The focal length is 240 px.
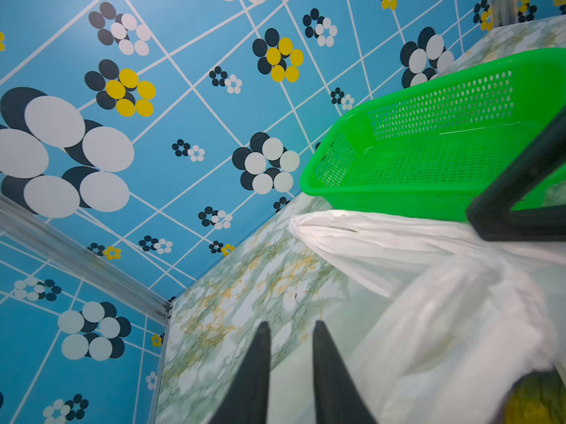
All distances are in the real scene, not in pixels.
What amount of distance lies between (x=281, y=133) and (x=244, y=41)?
0.201 m

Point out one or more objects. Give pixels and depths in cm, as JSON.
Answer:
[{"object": "green basket", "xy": [376, 194], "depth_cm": 35.7}]

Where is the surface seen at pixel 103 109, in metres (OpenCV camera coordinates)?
(-0.363, -0.196, 0.479)

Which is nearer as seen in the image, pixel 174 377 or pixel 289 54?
pixel 174 377

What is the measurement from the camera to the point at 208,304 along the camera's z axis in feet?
1.839

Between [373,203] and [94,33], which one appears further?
[94,33]

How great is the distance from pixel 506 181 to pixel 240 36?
54.6cm

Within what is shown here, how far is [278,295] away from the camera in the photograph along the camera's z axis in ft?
1.471

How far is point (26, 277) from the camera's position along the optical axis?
0.481 m

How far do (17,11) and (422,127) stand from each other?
2.462 feet

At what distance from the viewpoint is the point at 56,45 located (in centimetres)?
42.0

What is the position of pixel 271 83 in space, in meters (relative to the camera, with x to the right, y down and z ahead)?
(-0.027, -0.282, 0.538)

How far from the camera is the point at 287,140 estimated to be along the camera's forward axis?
60.4 cm

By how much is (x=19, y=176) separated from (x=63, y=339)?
31.1 cm

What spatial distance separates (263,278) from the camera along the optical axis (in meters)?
0.503

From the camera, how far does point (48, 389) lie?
0.418 metres

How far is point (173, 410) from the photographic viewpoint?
431mm
